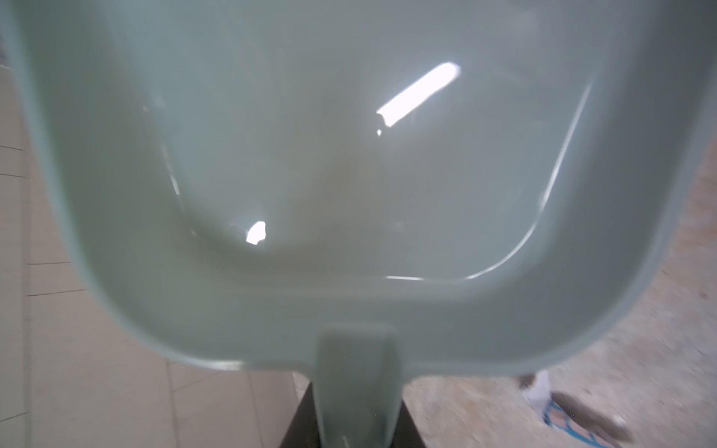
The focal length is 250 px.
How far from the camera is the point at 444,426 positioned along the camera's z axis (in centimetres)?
30.1

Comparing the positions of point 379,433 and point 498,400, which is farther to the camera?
point 498,400

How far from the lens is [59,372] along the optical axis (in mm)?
291

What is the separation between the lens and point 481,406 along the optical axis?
27.9cm

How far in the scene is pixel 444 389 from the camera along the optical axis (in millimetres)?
301

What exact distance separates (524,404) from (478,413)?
4.8cm

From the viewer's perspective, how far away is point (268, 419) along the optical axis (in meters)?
0.446

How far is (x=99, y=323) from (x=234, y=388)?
21.1cm

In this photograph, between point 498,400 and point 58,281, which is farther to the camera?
point 58,281

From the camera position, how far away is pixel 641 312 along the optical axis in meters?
0.213

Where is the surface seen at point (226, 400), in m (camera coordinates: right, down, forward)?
(-0.197, 0.249, 0.407)

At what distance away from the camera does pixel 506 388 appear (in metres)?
0.266

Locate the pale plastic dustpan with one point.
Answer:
(349,186)

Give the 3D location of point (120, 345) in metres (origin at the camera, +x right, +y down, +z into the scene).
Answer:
(-0.305, 0.136, 0.336)

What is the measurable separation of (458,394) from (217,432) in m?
0.360

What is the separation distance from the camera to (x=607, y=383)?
0.223 meters

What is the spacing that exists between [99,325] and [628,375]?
580 mm

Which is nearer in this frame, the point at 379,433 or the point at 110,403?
the point at 379,433
